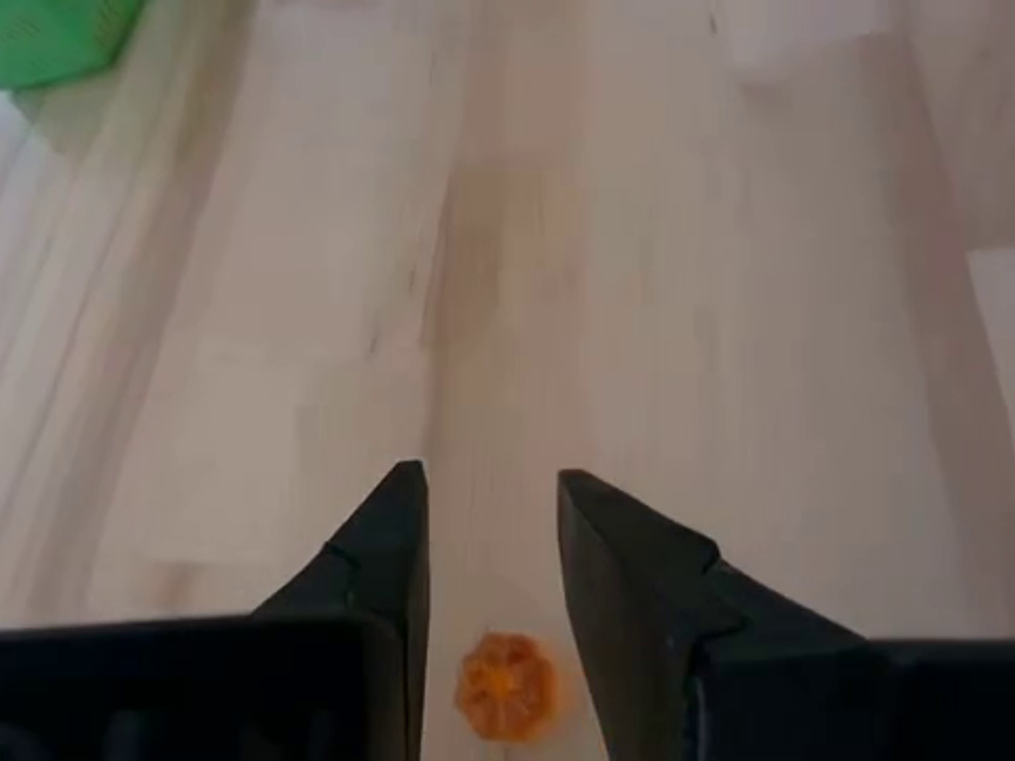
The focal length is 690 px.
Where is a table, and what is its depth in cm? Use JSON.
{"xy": [696, 318], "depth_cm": 18.0}
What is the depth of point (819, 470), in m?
0.154
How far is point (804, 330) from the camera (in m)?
0.168
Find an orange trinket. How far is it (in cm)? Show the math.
Location: (504, 688)
Opposite edges: (459, 681), (554, 693)
Span in the image = sqrt((554 - 459)^2 + (693 - 681)^2) = 96 px
True span ≈ 2.2 cm
Depth = focal length * true span / span in the image = 690 * 2.2 / 96 = 15.8 cm
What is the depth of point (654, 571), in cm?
7.3
